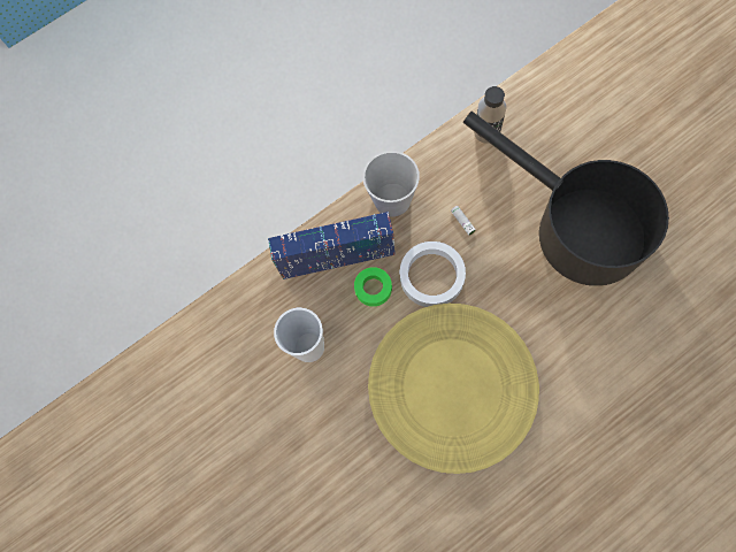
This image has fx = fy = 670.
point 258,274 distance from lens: 108.2 centimeters
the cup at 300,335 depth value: 103.8 centimeters
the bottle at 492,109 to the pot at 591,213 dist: 22.9 centimeters
